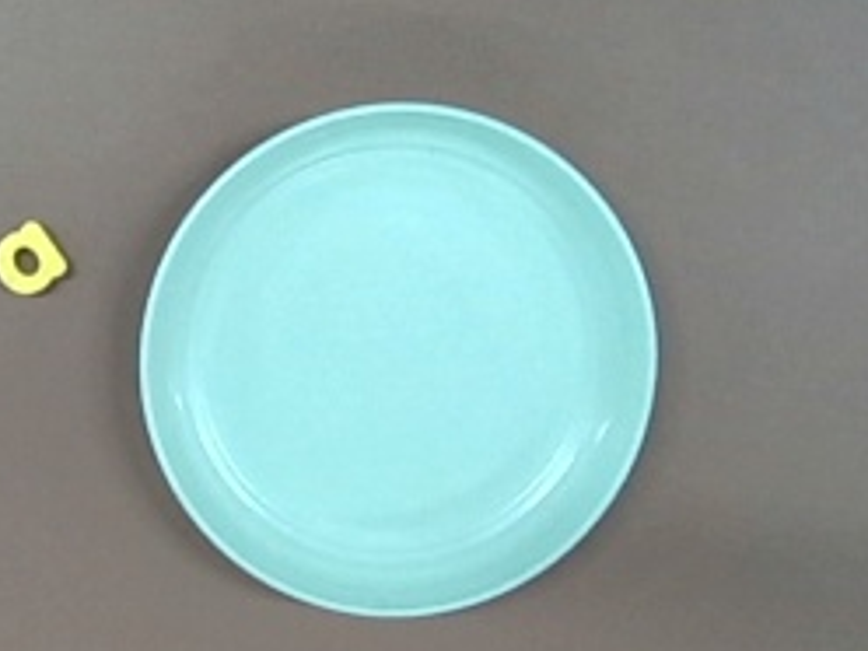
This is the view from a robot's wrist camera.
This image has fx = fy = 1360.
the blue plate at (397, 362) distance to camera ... 0.541m
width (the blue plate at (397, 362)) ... 0.199m
